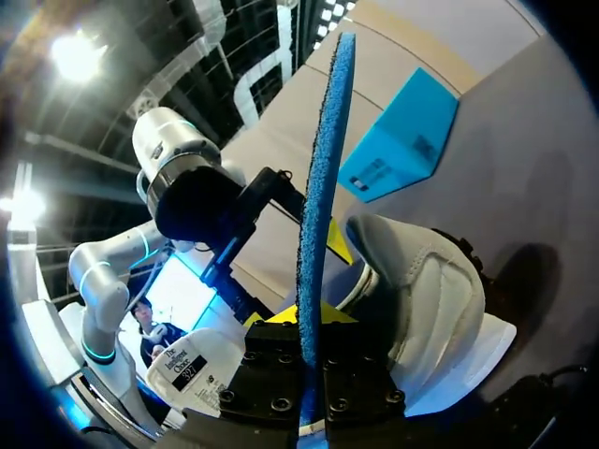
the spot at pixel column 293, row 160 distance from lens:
174.9 centimetres
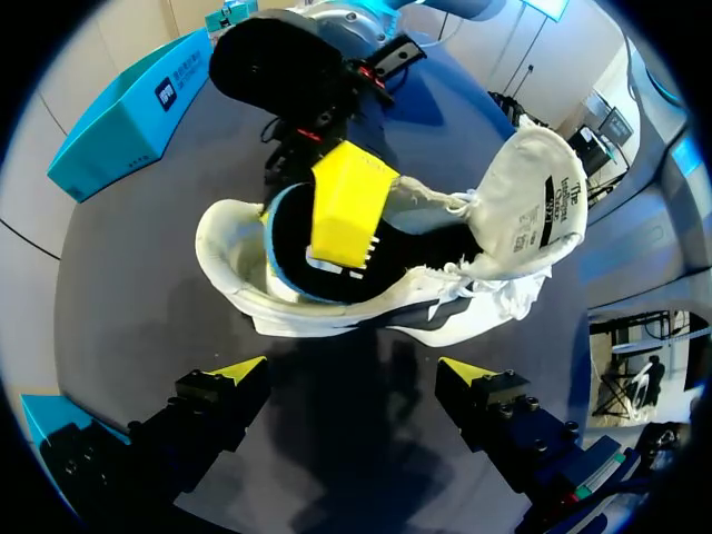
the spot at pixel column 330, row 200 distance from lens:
7.7 centimetres
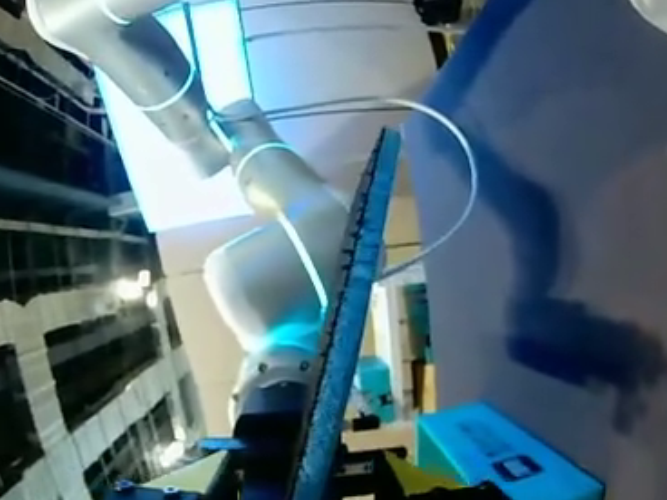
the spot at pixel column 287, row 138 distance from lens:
211.2 centimetres
